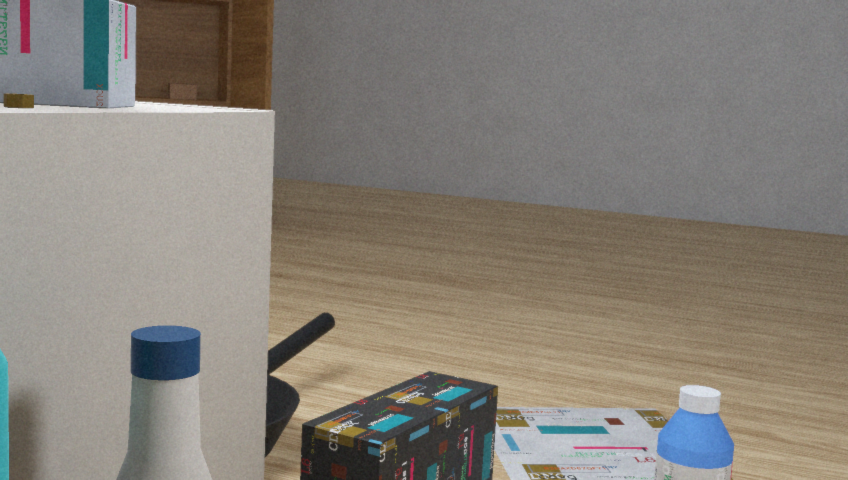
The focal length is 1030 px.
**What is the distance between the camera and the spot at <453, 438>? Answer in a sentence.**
That's 31.4 inches.

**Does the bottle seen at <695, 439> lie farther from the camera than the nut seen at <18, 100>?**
Yes

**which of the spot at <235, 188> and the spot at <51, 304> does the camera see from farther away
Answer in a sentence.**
The spot at <235, 188>, it's more distant.

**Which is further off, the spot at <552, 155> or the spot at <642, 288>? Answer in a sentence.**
I think the spot at <552, 155>.

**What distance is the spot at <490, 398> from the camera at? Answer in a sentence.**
It's 33.3 inches away.

